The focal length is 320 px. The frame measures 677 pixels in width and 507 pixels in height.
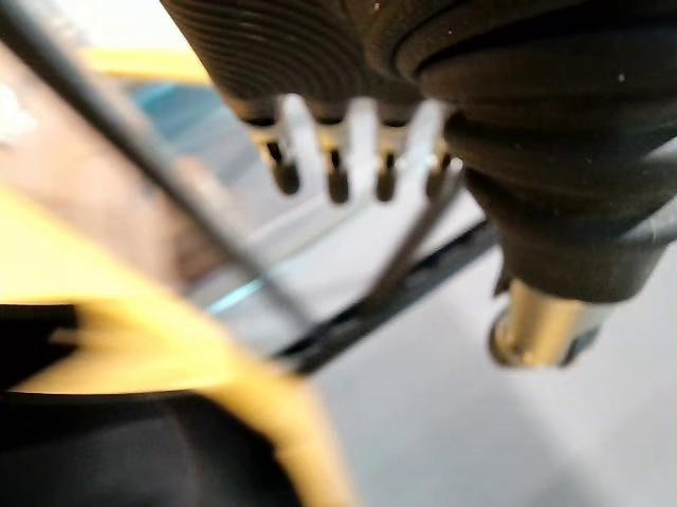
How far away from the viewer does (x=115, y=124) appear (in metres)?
0.14

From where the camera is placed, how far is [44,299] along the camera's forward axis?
0.12 m

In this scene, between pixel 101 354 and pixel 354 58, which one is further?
pixel 101 354

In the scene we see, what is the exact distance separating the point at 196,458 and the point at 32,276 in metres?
0.10

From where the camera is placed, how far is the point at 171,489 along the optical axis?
0.14 meters

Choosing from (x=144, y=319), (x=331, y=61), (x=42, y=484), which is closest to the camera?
(x=331, y=61)

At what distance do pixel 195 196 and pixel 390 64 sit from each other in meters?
0.15

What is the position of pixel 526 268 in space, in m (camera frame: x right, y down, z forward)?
(0.064, 0.002, 0.115)

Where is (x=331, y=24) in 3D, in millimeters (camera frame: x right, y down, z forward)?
(-4, -53, 72)

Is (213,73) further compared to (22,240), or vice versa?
(22,240)

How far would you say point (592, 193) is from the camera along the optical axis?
7.1 cm

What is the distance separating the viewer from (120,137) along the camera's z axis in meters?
0.15

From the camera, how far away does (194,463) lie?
0.491 ft

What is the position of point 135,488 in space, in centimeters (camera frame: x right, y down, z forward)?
(-8.3, 8.8, 12.6)

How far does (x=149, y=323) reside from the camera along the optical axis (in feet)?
0.51

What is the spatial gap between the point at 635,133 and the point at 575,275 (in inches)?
2.16

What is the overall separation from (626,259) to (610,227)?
15mm

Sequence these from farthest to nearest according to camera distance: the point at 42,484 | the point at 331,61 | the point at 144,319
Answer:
the point at 144,319 > the point at 42,484 > the point at 331,61

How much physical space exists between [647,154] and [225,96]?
108 mm

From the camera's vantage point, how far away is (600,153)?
0.07m

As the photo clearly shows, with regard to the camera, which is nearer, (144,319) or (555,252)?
(555,252)

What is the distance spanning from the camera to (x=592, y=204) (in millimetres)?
79

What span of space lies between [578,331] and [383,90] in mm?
149
